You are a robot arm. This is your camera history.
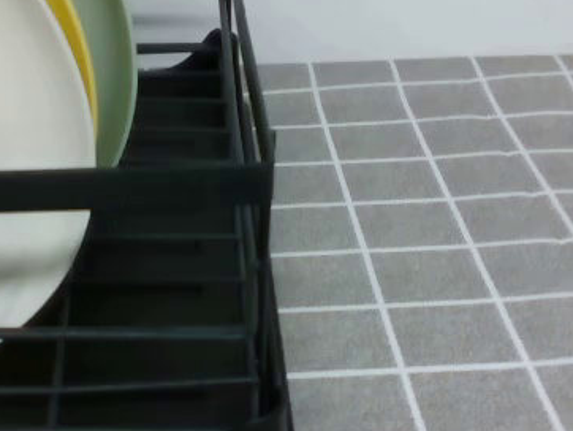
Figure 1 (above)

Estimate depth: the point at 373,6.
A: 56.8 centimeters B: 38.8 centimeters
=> A
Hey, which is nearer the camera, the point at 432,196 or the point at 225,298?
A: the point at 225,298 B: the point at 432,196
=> A
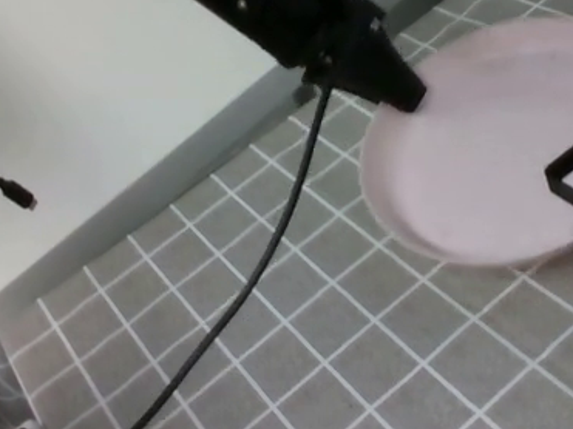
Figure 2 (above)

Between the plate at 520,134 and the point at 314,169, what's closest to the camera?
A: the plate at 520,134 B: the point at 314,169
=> A
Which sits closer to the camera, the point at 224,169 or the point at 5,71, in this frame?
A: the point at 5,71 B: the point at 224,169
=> B
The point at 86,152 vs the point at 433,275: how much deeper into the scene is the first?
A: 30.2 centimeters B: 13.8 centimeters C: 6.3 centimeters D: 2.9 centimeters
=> A
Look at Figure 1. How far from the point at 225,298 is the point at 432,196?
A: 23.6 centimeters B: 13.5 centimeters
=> B
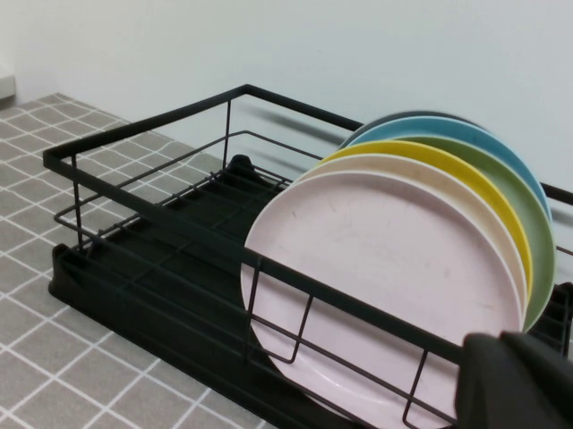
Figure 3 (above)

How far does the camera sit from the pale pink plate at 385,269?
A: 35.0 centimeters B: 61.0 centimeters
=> A
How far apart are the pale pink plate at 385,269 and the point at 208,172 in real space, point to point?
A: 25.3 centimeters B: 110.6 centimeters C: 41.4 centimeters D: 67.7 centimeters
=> C
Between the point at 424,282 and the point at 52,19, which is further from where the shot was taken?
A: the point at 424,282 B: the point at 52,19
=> B
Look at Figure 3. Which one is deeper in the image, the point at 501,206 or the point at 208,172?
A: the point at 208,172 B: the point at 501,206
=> A
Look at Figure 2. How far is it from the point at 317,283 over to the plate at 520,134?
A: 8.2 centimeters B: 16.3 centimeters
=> B
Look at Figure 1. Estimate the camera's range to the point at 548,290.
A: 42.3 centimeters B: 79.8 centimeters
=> A
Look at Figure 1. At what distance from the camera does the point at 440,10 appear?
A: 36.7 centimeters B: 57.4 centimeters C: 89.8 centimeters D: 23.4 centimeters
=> B
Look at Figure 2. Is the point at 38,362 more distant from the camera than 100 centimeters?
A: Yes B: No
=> B
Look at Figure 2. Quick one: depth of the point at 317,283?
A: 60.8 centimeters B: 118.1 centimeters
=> A
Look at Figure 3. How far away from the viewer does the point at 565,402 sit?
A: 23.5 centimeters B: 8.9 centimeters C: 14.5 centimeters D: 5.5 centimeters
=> B
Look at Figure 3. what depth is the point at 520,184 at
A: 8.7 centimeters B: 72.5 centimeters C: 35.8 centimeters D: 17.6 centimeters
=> C
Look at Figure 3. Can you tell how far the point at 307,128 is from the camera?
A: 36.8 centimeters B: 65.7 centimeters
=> B
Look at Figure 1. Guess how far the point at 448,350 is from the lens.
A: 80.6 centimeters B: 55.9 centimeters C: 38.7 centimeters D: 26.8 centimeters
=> C
